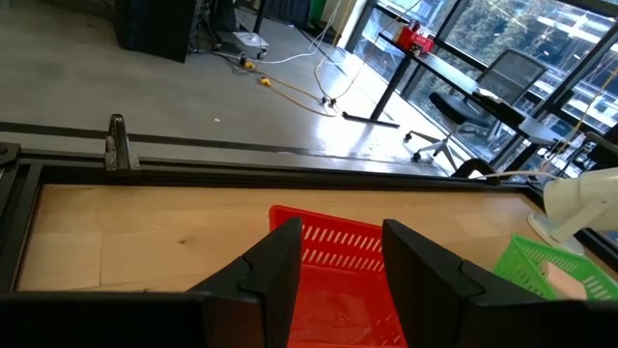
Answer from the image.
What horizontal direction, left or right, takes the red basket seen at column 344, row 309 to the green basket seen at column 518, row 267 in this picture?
Right
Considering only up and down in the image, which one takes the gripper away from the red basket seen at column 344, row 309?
Up
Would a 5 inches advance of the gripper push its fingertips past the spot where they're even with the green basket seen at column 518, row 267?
No
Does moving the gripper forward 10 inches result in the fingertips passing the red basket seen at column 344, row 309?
Yes
